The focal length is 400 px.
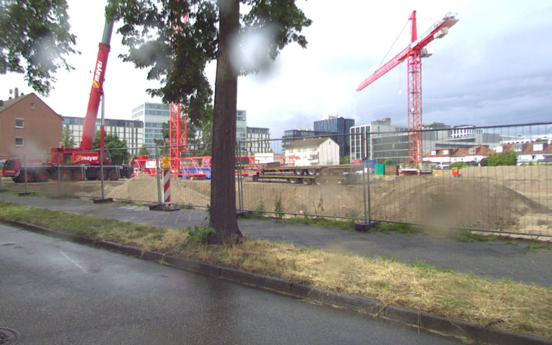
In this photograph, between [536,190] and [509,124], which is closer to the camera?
[509,124]

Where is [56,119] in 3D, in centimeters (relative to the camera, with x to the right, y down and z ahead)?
(-3557, -824, 6096)

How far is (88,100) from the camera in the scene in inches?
1879

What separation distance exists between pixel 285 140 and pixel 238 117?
3.21 metres

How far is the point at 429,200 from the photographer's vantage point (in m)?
29.4

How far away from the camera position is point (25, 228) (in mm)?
9457

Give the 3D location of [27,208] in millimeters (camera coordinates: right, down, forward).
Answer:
(-8245, 1180, 12522)

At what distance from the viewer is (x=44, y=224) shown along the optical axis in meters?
9.22

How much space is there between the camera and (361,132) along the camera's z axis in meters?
8.62

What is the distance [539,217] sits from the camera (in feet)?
101

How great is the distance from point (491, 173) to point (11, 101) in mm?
86377

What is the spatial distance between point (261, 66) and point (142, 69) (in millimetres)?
2531

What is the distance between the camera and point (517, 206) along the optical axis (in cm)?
3311

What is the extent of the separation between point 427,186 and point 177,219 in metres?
24.9

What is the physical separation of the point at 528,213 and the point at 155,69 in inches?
1263

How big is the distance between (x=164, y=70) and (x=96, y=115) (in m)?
45.2

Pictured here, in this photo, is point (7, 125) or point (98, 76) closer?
point (98, 76)

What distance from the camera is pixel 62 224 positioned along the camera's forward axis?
30.1ft

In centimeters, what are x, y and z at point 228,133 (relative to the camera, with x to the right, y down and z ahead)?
(-79, -61, 648)

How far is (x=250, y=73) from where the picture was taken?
8128 millimetres

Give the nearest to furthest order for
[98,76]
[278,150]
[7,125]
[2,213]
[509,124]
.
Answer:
[509,124] → [278,150] → [2,213] → [98,76] → [7,125]

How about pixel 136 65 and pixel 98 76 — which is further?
pixel 98 76

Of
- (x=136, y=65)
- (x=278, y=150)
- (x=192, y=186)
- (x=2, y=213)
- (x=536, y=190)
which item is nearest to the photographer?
(x=136, y=65)
